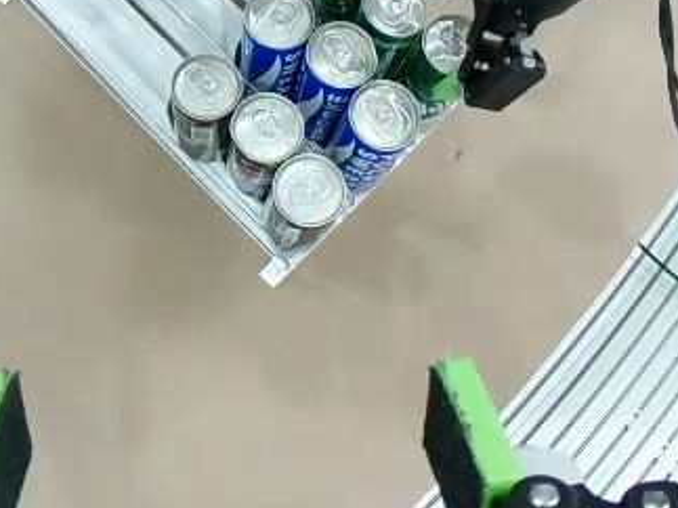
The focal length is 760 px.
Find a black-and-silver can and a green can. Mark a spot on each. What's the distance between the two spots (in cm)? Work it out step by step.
Black-and-silver can: pixel (208, 85), depth ≈ 53.9 cm
Green can: pixel (431, 66), depth ≈ 53.0 cm
Gap across the image ≈ 16.1 cm
Depth gap = 53.9 − 53.0 = 0.9 cm
Total distance = √(gap across the image² + depth gap²) = √(16.1² + 0.9²) = 16.1 cm
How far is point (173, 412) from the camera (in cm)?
59.1
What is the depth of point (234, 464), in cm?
57.9
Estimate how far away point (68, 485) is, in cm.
56.9
